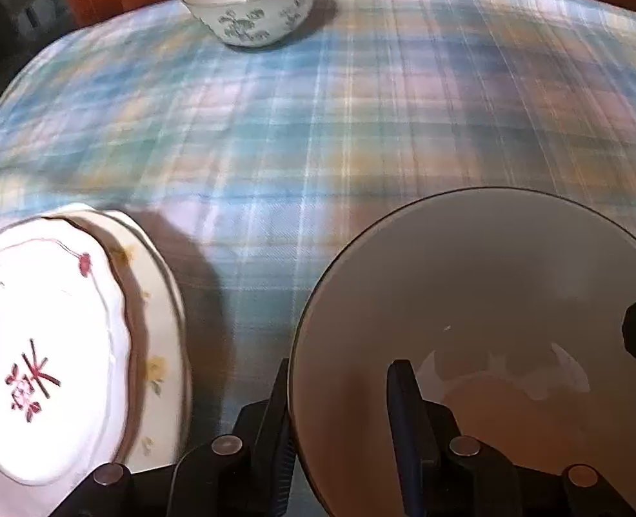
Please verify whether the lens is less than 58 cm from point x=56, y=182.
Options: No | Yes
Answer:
Yes
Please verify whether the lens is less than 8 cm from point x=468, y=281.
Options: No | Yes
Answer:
No
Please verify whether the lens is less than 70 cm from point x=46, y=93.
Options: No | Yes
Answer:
Yes
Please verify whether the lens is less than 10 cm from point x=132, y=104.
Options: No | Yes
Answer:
No
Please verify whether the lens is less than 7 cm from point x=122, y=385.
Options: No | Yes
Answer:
No
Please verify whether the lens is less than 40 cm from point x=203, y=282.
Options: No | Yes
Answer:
Yes
